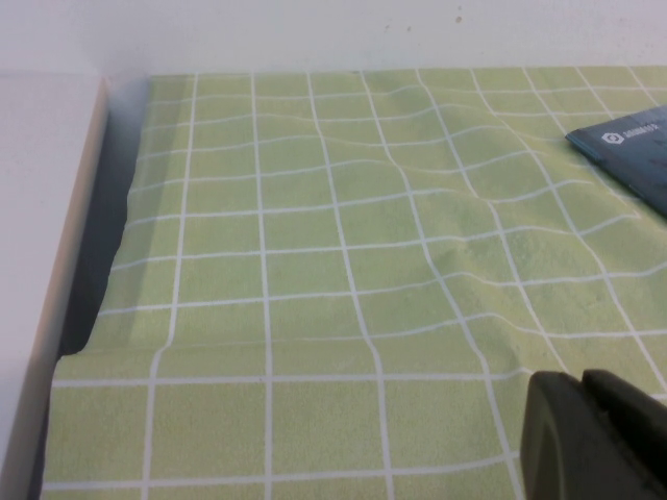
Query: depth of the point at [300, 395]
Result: 30.8 centimeters
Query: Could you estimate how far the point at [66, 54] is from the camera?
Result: 61.5 centimeters
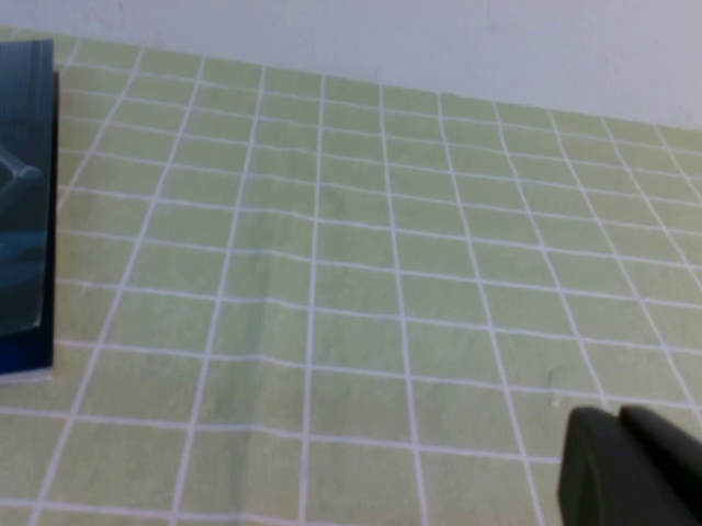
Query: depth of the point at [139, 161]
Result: 42.6 centimeters
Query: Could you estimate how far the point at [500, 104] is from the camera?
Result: 57.9 centimeters
